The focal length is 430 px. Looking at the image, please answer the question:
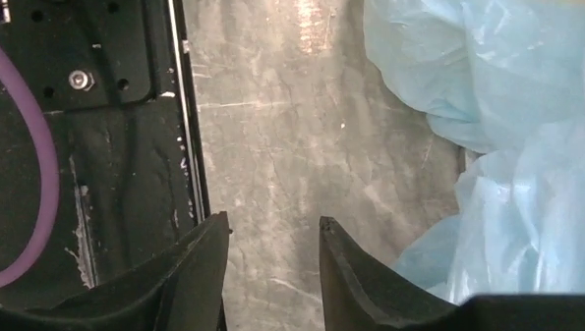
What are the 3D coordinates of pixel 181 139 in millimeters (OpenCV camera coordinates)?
(-63, -14, 239)

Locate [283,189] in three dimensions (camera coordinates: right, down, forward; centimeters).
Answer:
(-0.5, 1.4, 24.5)

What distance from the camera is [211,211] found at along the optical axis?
24.5 centimetres

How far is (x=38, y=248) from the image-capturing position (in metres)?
0.23

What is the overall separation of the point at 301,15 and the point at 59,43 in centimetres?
13.2

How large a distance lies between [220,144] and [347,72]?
82mm

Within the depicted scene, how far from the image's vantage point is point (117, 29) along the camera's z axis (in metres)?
0.23

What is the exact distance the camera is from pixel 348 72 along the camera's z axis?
24.0 centimetres

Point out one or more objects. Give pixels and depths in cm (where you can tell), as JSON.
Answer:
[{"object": "bag", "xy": [550, 134]}, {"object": "black base rail", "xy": [107, 65], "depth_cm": 22.9}]

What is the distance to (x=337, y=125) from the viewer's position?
9.57 inches

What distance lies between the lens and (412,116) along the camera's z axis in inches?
9.60

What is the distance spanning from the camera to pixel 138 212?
0.789 ft

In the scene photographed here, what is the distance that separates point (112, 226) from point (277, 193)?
96 mm

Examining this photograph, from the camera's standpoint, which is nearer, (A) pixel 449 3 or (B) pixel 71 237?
(A) pixel 449 3

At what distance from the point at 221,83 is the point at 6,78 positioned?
10.5 cm

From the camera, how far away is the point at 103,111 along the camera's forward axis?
0.23 metres

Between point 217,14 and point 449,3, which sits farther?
point 217,14
